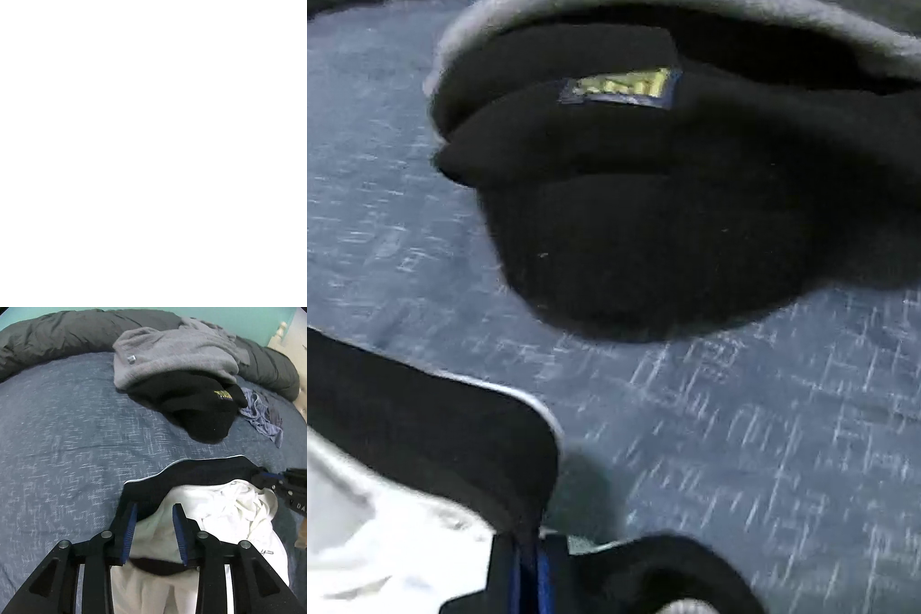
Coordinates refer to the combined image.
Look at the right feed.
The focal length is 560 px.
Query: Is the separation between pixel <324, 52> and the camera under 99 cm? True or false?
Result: True
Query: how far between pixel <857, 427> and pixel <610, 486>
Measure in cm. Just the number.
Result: 7.8
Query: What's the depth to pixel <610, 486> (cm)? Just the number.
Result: 14.8
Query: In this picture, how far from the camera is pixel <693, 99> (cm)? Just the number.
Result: 16.3
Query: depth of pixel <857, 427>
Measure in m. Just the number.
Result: 0.155
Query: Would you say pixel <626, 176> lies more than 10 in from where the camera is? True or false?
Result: False
